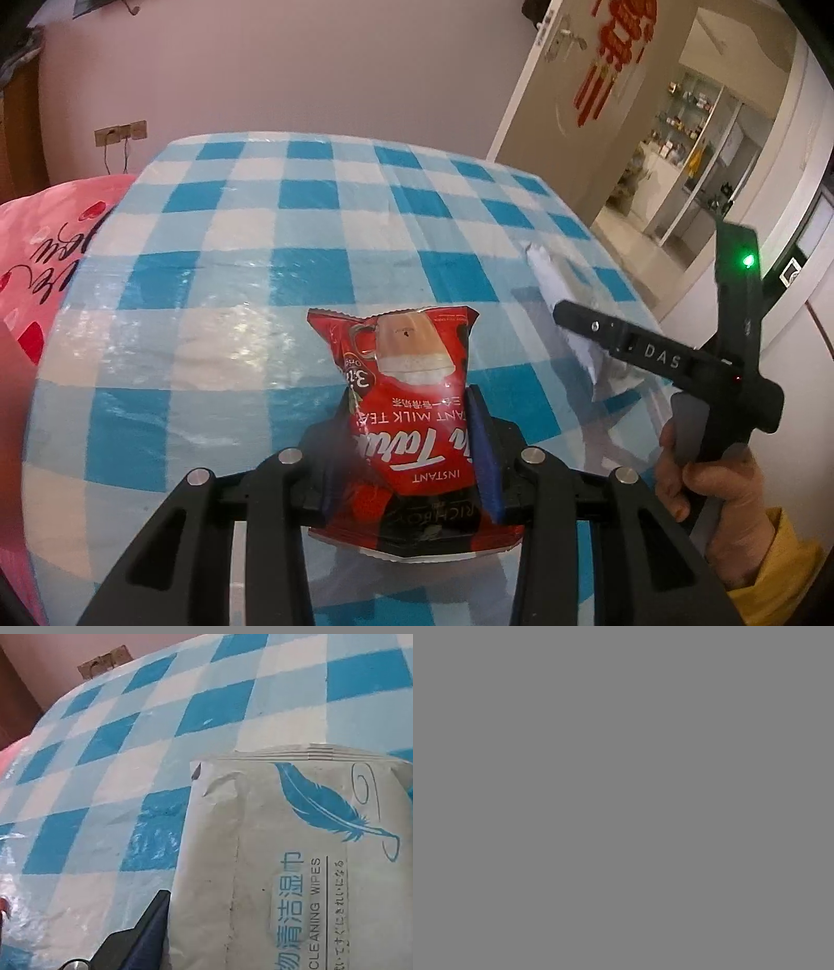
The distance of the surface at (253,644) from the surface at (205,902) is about 27.9 cm.
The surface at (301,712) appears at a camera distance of 21.4 cm.
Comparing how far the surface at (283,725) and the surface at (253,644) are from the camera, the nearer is the surface at (283,725).
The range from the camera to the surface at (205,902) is 10.5 cm.
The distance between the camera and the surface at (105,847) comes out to 21.8 cm.
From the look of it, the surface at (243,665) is 29.6 cm from the camera.
